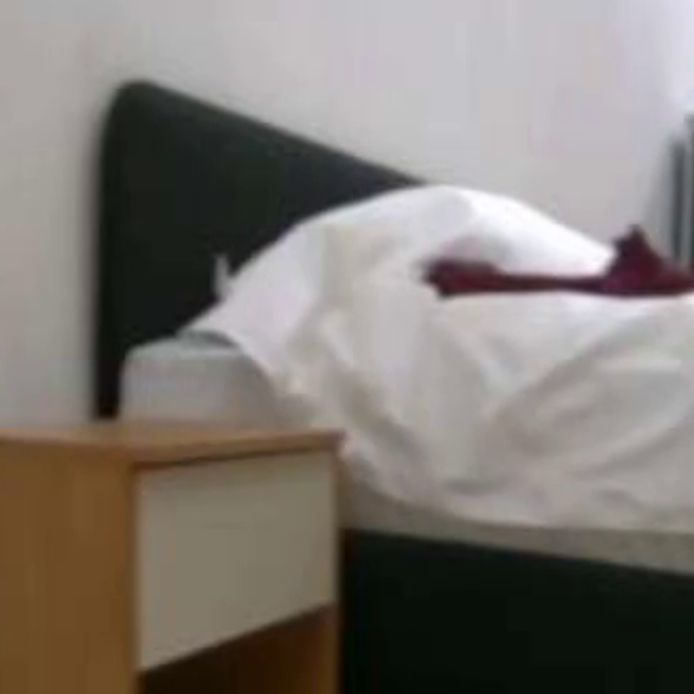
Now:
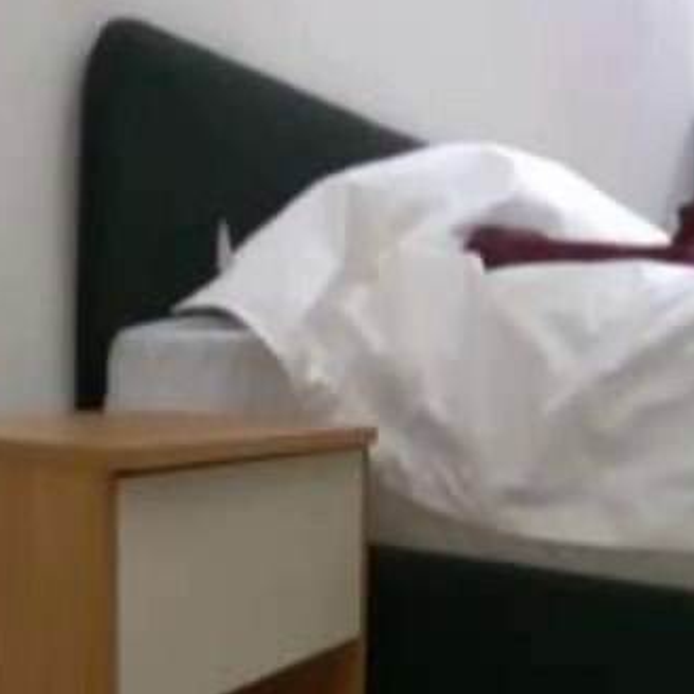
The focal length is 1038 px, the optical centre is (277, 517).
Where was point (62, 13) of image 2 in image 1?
[82, 77]
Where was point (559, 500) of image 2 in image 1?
[494, 489]
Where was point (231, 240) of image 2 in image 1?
[228, 271]
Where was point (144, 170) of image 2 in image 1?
[154, 210]
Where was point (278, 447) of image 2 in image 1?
[262, 447]
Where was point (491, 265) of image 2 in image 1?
[444, 295]
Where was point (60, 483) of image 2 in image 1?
[90, 474]
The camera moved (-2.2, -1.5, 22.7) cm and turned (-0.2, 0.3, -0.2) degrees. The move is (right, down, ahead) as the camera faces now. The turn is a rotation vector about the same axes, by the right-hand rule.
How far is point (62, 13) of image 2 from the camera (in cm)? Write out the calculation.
In image 1: (82, 77)
Lens distortion: small, but non-square pixels can throw off triangulation
Depth by eye ~ 134.3 cm
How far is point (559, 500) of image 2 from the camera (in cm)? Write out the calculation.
In image 1: (494, 489)
Lens distortion: small
Corrected for the turn = (494, 489) rotated by (0.2, -0.3, 0.2) degrees = (488, 486)
Parallax in x = 488 - 559 = -71 px
Pixels from centre = 488 - 277 = 211 px
Depth = (focal length * move right - pixels from centre * move ahead) / parallax = (1038 * (-2.2) - 211 * 22.7) / (-71) = (-2283.6 - 4789.7) / (-71) = -7073.3 / (-71) = 99.6 cm
